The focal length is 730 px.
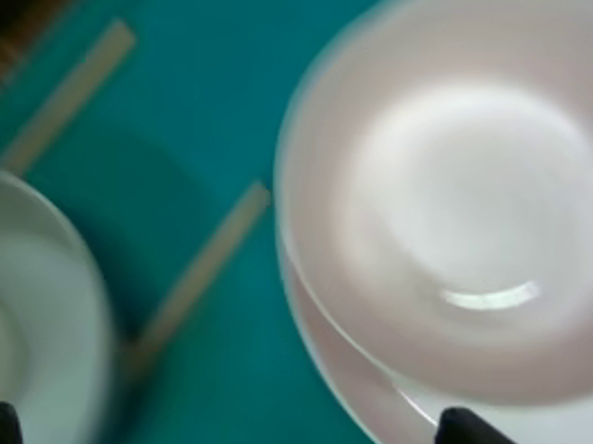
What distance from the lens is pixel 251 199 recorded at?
26.5 centimetres

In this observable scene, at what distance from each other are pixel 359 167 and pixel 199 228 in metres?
0.061

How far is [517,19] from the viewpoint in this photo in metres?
0.258

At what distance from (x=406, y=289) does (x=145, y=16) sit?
0.146 m

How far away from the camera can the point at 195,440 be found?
251mm

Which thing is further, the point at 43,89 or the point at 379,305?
the point at 43,89

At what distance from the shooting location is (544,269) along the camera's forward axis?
24.8 cm

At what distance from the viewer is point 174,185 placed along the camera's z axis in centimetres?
26.9

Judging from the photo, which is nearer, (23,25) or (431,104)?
(431,104)

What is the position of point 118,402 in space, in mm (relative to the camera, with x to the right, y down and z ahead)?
(-62, 62, 253)

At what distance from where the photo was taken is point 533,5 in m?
0.256

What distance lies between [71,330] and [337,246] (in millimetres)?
95

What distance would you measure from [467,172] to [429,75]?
3.7 cm

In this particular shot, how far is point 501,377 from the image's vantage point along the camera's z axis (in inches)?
9.51

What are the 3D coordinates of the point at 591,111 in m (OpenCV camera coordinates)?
(0.099, -0.038, 0.256)

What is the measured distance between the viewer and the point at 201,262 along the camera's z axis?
0.860 feet

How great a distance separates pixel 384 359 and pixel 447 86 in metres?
0.097

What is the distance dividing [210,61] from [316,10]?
0.045 meters

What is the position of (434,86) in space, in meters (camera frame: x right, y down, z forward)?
(0.048, -0.048, 0.260)

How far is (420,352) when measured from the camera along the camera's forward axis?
0.244m
